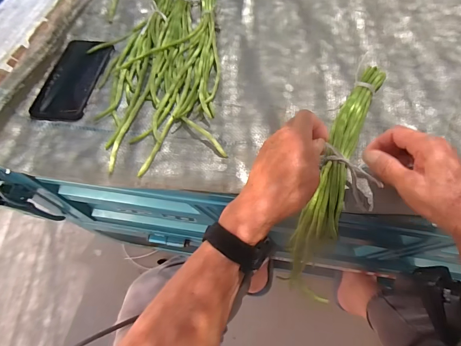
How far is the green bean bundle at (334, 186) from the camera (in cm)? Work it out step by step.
Edges: (375, 66), (298, 279)
Real size: about 31.1 cm
Apparent size = sqrt((375 - 298)^2 + (279 - 66)^2) = 226 px
Focal length: about 310 px
Distance from the camera = focal length * real size / apparent size = 310 * 31.1 / 226 = 42.7 cm
